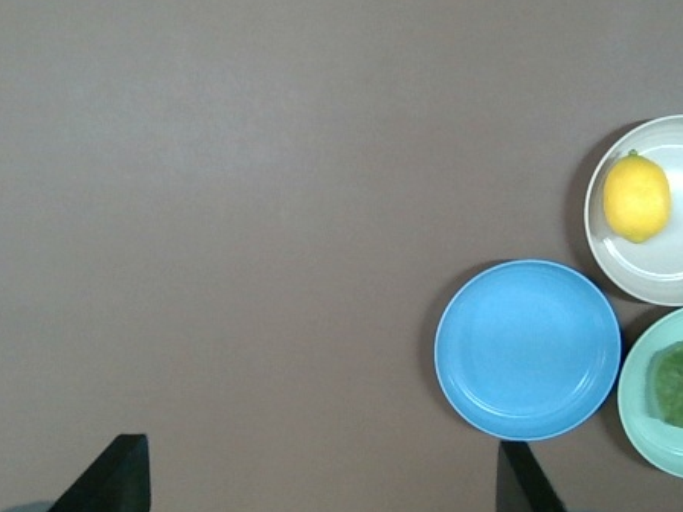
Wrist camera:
1. Give the pixel coordinates of the lemon. (Use 'null' if it's out of view.)
x=634, y=197
2. Point to the empty blue plate. (Use 'null' if it's out of view.)
x=528, y=349
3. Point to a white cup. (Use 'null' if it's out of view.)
null
